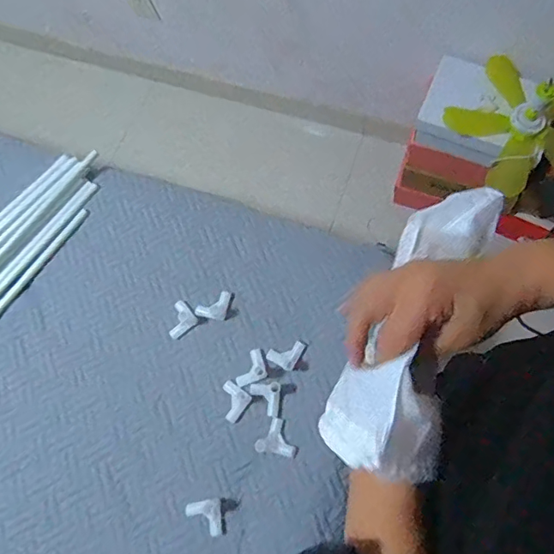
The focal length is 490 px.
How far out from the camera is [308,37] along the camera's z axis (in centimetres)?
132.2

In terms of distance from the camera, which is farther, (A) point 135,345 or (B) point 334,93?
(B) point 334,93

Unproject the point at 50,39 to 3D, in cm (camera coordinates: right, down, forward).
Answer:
(-80.0, -86.0, 181.0)

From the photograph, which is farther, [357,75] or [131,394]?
[357,75]

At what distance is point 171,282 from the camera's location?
1015 millimetres

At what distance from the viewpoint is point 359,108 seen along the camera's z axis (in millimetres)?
1480

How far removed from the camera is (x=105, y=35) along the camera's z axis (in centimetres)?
166.6

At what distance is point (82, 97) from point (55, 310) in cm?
119.6

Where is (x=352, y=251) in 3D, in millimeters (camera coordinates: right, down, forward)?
(150, -52, 948)

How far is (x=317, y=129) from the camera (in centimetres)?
157.0

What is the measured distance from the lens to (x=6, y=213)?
43.49 inches

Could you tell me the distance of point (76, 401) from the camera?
981mm

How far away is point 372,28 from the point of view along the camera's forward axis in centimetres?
120.4

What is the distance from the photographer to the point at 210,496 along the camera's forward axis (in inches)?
34.67

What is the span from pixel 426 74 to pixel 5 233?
3.553ft

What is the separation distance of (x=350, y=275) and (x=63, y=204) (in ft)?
2.072

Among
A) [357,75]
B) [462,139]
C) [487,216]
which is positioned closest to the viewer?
[487,216]

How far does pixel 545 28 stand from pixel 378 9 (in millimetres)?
417

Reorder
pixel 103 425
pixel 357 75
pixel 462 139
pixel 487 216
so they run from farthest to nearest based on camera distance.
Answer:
pixel 357 75 → pixel 462 139 → pixel 103 425 → pixel 487 216

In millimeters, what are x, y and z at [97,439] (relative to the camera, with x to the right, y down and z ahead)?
(-305, 277, 954)

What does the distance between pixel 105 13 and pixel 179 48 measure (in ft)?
0.846

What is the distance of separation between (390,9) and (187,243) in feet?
2.471

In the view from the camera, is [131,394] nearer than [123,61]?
Yes
